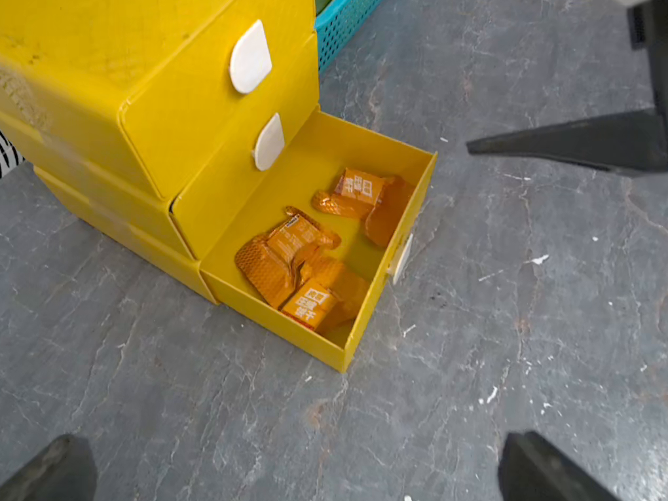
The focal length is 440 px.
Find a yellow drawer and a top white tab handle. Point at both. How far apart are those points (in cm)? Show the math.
Yellow drawer: pixel (86, 27), depth ≈ 25.8 cm
Top white tab handle: pixel (253, 60), depth ≈ 27.9 cm
Gap across the image ≈ 9.7 cm
Depth gap = 27.9 - 25.8 = 2.1 cm
Distance = √(gap across the image² + depth gap²) = √(9.7² + 2.1²) = 9.9 cm
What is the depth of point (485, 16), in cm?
58.1
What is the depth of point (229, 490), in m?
0.318
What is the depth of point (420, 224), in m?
0.422
